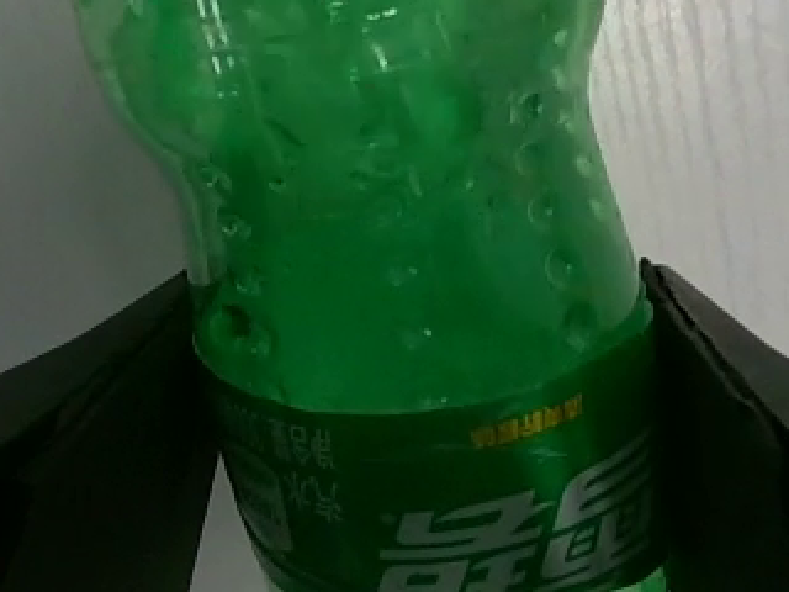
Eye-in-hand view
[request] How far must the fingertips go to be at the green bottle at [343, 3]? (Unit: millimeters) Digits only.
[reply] 64
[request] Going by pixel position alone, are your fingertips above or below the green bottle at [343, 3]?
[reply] below
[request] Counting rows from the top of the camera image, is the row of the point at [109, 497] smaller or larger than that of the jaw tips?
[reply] larger
